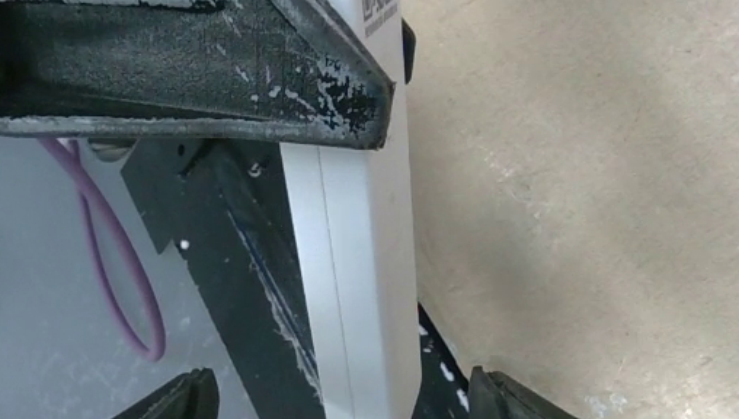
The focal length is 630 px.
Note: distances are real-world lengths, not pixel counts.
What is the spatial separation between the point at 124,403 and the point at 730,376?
346 mm

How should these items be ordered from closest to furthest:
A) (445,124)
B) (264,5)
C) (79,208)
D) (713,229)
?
(264,5) < (713,229) < (445,124) < (79,208)

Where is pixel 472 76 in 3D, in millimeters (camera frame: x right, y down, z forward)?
(39, -51, 250)

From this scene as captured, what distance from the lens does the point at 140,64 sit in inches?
4.42

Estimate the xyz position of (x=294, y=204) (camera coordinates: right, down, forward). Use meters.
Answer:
(-0.016, -0.001, 0.136)

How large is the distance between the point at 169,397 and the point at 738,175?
174 mm

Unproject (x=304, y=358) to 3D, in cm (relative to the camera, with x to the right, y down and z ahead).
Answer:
(-3.1, 7.1, 29.5)

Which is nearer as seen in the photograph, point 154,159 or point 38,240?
point 154,159

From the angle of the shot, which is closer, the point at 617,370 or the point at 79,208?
the point at 617,370

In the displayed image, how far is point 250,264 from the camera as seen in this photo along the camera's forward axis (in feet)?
1.04

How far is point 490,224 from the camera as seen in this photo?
24.4 centimetres

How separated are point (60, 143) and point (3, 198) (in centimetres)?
10.4

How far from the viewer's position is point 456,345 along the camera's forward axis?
0.828 feet

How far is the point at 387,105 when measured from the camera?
0.369 ft

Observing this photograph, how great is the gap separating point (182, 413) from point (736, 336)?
0.17 meters

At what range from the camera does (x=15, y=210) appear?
490 mm

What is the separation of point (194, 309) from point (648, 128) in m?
0.25

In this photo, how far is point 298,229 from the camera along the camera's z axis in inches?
5.47

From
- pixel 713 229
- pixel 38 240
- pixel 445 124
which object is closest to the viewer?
pixel 713 229

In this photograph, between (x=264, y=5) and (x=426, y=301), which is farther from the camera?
(x=426, y=301)

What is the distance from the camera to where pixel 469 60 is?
9.87 inches

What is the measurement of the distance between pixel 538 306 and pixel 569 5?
0.11m

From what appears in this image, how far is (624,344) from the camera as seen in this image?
0.21 metres
